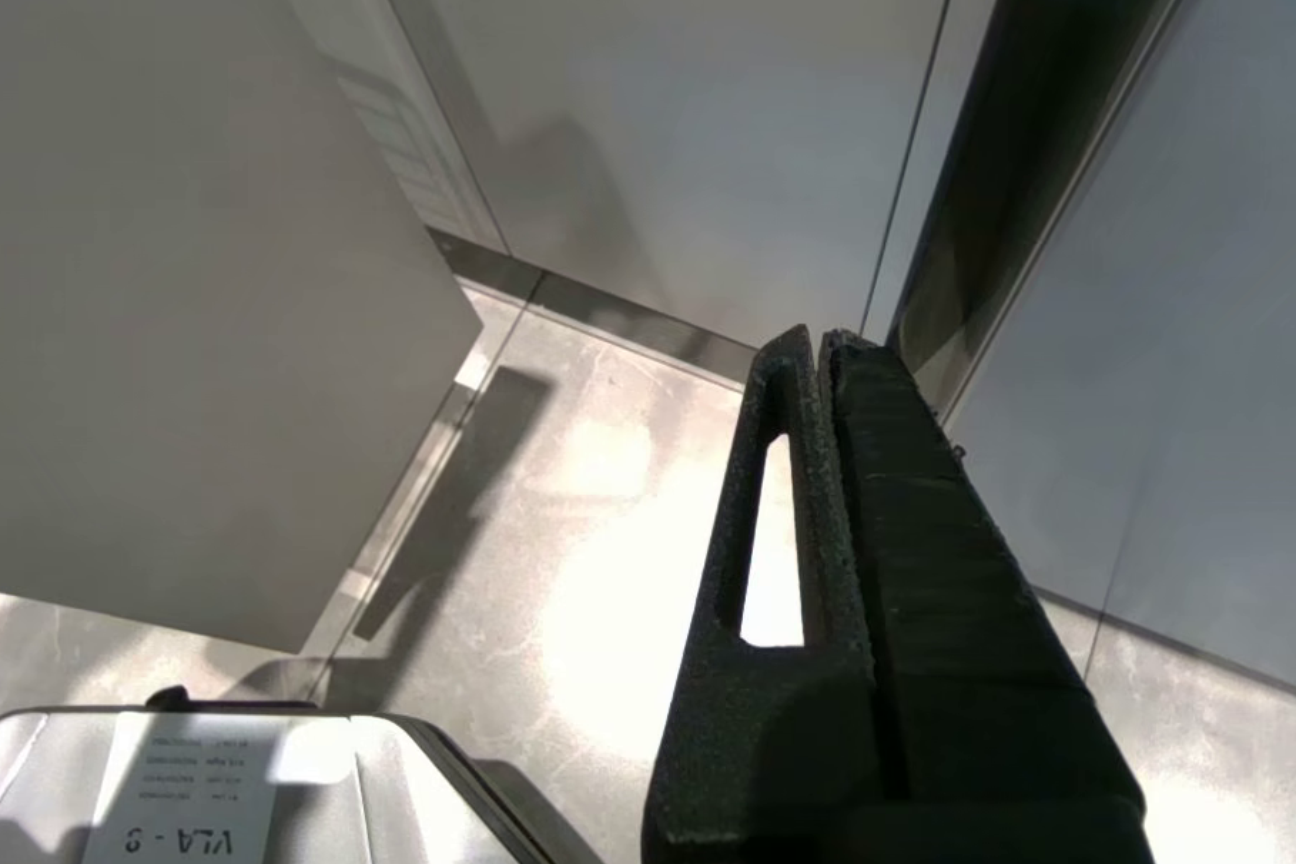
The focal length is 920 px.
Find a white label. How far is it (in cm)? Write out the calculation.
Location: (187, 793)
Opposite edges: (101, 788), (270, 815)
Apparent size = √((270 − 101)² + (815 − 788)²) = 171 px
True size ≈ 10.2 cm
Distance from the camera = focal length × true size ÷ apparent size = 920 × 10.2 ÷ 171 = 54.9 cm
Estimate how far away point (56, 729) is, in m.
0.541
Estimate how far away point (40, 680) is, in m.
0.789
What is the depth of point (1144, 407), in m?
0.452
